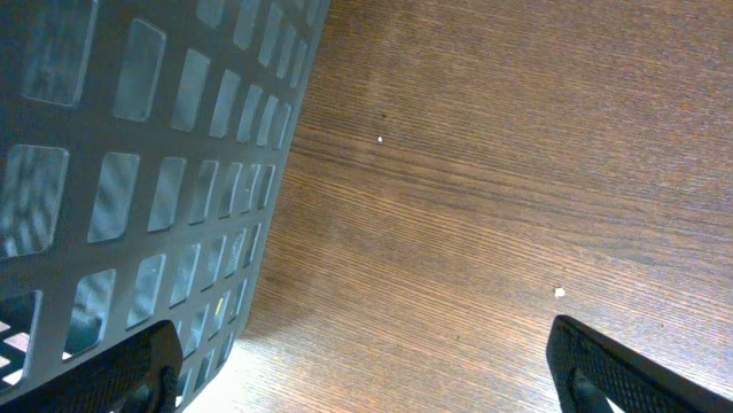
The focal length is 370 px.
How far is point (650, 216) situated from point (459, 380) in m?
0.161

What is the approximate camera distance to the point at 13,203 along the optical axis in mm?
83

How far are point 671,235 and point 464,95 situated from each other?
0.502 ft

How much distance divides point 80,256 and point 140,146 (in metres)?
0.036

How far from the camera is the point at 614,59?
0.743ft

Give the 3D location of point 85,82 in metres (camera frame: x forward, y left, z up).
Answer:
(0.091, 0.070, 0.031)

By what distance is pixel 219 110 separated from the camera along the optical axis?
155 mm

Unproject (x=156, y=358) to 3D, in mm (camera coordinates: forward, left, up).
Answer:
(85, 48, -35)

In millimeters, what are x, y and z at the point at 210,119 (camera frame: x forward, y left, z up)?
(150, 63, 35)

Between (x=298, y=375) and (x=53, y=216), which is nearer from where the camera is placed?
(x=53, y=216)

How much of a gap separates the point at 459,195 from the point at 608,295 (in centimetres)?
11.1

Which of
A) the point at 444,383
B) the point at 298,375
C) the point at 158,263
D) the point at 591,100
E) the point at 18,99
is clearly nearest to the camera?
the point at 18,99

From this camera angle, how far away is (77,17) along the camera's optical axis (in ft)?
0.281

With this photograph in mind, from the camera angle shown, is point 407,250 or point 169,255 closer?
point 169,255

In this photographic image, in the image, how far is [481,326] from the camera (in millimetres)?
250

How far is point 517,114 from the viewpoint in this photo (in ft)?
0.789

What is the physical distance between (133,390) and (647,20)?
0.302 m

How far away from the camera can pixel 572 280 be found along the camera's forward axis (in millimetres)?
236

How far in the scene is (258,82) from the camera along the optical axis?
0.183 meters

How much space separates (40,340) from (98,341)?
0.021 metres

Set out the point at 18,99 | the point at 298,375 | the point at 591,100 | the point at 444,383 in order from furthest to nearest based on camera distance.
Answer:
the point at 298,375
the point at 444,383
the point at 591,100
the point at 18,99

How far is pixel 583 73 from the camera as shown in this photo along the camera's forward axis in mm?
231
